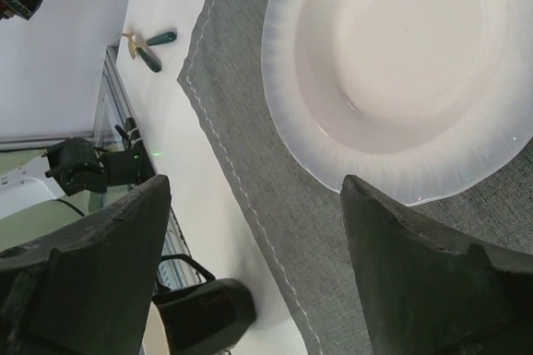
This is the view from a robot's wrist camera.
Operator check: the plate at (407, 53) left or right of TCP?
right

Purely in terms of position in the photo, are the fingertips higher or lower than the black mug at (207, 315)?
higher

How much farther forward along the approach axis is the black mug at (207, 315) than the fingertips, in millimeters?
11 mm

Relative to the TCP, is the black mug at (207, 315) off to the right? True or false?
false

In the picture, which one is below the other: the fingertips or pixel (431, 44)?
the fingertips

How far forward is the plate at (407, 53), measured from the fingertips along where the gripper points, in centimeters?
11 cm

